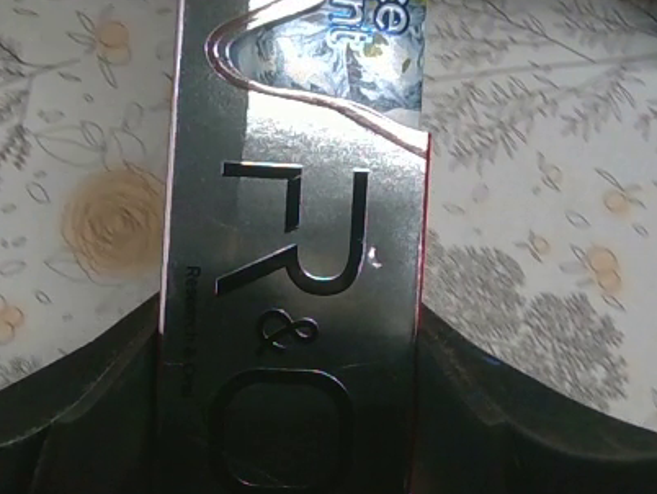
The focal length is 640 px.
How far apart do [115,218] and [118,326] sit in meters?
0.116

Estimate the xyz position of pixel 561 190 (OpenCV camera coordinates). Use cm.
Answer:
(8.8, -2.2, 24.8)

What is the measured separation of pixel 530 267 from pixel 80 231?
164 mm

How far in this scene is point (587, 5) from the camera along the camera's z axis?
26.1cm

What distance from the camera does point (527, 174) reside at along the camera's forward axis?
0.247m

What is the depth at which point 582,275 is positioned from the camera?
0.803 feet

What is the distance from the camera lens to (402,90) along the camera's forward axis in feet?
0.378

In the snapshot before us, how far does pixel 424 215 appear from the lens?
0.116m

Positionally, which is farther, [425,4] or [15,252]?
[15,252]

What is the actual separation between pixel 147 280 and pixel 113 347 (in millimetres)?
121

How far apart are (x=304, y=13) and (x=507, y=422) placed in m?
0.076

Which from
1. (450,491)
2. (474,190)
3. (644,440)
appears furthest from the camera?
(474,190)

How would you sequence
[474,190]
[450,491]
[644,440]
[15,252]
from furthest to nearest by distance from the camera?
[474,190] → [15,252] → [450,491] → [644,440]

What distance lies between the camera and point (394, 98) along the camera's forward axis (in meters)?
0.115

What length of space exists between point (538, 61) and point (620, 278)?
89 mm

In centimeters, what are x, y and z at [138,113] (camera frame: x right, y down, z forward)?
(-7.0, -4.9, 23.0)

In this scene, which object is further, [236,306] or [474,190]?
[474,190]

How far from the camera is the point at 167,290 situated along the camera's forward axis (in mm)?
111

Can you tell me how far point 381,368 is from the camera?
0.377ft

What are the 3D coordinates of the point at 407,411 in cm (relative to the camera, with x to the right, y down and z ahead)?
(1.4, 2.9, 11.6)

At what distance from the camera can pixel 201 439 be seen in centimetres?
11.2
